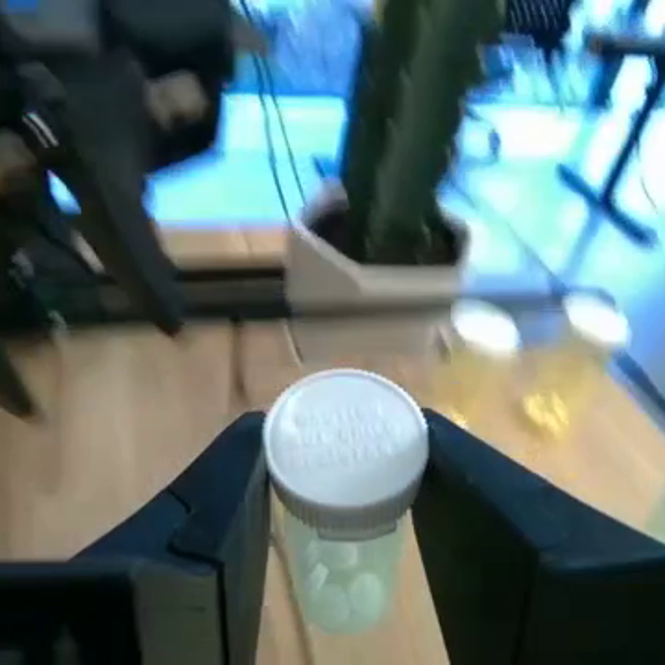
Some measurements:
1. Estimate depth: the white cap at pixel (342, 440).
[A] 7.6 inches
[B] 0.8 inches
[C] 3.6 inches
[D] 1.7 inches
[C]
2. For my lab report, what is the width of the white cap at pixel (342, 440)?
[A] 1.0 inches
[B] 0.5 inches
[C] 0.3 inches
[A]
